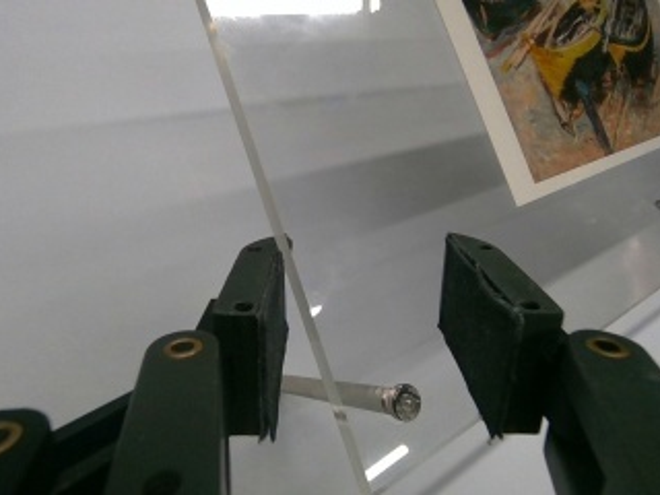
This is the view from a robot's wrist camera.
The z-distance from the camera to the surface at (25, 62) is 9 inches.
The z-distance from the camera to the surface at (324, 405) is 6 inches.
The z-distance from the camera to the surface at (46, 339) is 6 inches.
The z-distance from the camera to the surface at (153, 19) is 11 inches.
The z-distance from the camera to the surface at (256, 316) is 3 inches.
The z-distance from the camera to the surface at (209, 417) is 2 inches.
